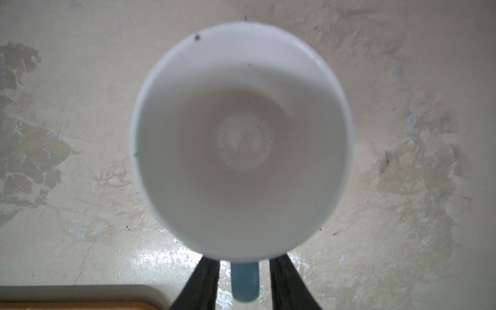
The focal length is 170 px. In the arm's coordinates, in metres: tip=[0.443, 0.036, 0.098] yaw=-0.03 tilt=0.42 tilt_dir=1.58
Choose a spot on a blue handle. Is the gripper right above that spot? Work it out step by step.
Blue handle: pixel (245, 278)
Going straight down, the gripper lands at: (243, 252)
Gap right in the picture ≈ 0.001 m
Gap up in the picture ≈ -0.002 m
Picture right, in the arm's axes = (cos(yaw), sin(yaw)) = (cos(-0.03), sin(-0.03)) = (1.000, -0.030)
Picture up, in the arm's axes = (-sin(yaw), cos(yaw)) = (0.030, 1.000)
Move = gap right × picture right + gap up × picture up = 0.001 × (1.000, -0.030) + (-0.002) × (0.030, 1.000) = (0.001, -0.002) m
New position = tip + move = (0.443, 0.036) + (0.001, -0.002) = (0.444, 0.034) m
Distance to move = √(0.001² + (-0.002)²) = 0.002 m
Lined up (within 0.02 m)? 0.002 < 0.02, so yes
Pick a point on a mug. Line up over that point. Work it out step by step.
Mug: pixel (241, 131)
Going straight down, the gripper lands at: (243, 252)
Gap right in the picture ≈ -0.003 m
Gap up in the picture ≈ 0.065 m
Picture right, in the arm's axes = (cos(yaw), sin(yaw)) = (cos(-0.03), sin(-0.03)) = (1.000, -0.030)
Picture up, in the arm's axes = (-sin(yaw), cos(yaw)) = (0.030, 1.000)
Move = gap right × picture right + gap up × picture up = -0.003 × (1.000, -0.030) + 0.065 × (0.030, 1.000) = (-0.001, 0.065) m
New position = tip + move = (0.443, 0.036) + (-0.001, 0.065) = (0.442, 0.101) m
Distance to move = √((-0.001)² + 0.065²) = 0.065 m
Lined up already (within 0.02 m)? 0.065 ≥ 0.02, so no
